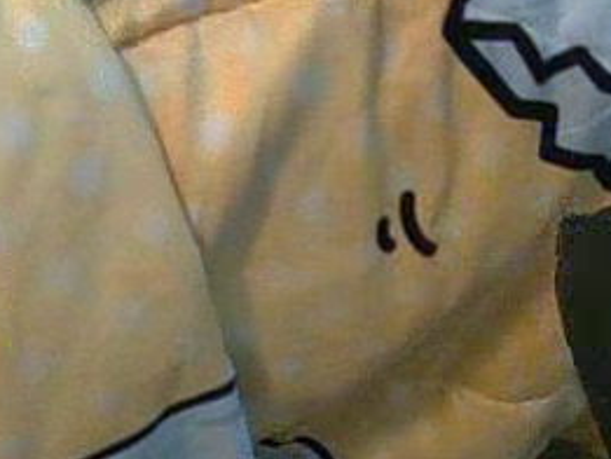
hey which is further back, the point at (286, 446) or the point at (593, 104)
point at (286, 446)
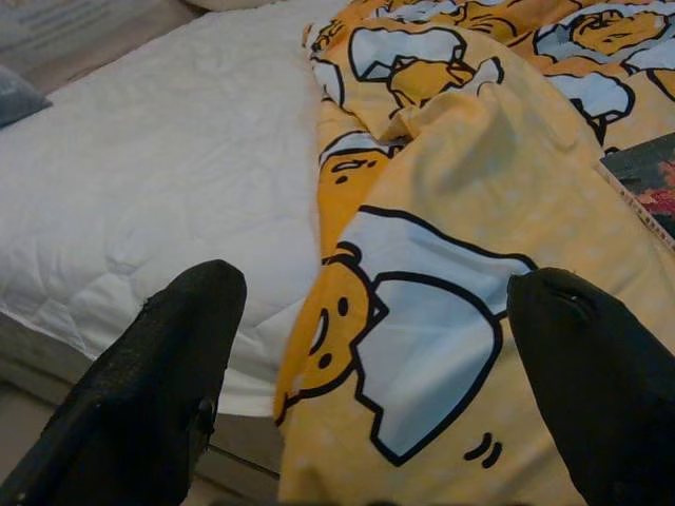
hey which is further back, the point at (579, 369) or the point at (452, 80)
point at (452, 80)
